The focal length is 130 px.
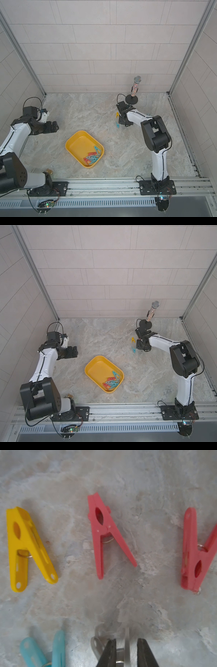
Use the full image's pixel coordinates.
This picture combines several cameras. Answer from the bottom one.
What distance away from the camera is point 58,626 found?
11.3cm

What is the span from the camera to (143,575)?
0.104 m

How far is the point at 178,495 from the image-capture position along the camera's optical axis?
101mm

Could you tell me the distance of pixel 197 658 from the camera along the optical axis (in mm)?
97

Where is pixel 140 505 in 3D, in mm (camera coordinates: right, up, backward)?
(26, 38, -105)

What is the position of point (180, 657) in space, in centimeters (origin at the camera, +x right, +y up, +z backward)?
(6.0, -7.7, -9.9)

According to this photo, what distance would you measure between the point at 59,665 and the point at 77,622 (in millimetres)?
32

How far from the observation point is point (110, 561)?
0.354ft

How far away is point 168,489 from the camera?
0.102 meters

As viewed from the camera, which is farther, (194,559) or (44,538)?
(44,538)

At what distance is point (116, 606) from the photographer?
10.7cm

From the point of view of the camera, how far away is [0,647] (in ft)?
0.393

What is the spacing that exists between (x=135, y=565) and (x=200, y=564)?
47 mm

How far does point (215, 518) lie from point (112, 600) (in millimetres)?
102

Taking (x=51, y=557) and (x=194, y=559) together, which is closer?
(x=194, y=559)

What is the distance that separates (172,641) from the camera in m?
0.100

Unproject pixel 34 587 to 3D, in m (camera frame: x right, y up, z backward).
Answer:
(-0.059, -0.022, -0.116)

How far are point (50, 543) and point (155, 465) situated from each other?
3.90 inches

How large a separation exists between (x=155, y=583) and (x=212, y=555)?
0.045m

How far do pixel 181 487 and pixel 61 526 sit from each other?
0.322 ft
